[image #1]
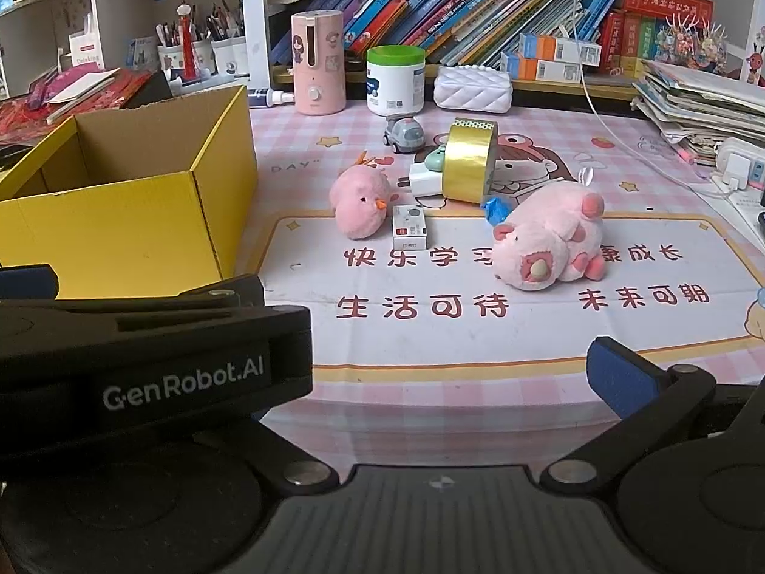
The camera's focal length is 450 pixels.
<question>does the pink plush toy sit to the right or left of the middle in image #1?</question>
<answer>Right</answer>
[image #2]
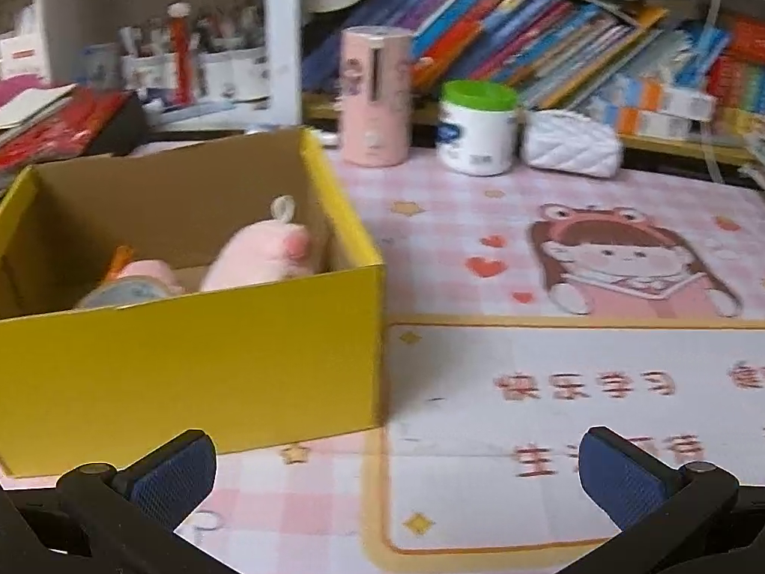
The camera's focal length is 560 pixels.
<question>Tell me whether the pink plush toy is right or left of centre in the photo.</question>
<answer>Left</answer>
